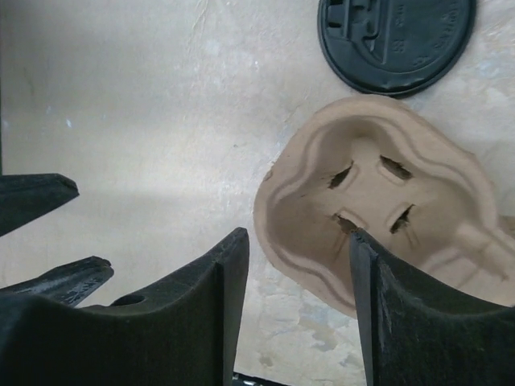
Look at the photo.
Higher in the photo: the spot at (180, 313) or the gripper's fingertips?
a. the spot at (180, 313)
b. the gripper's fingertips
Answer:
b.
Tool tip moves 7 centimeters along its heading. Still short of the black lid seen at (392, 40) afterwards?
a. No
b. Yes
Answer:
b.
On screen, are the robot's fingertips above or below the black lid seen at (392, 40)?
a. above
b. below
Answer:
b.
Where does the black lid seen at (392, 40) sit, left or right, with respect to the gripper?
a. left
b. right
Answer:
b.
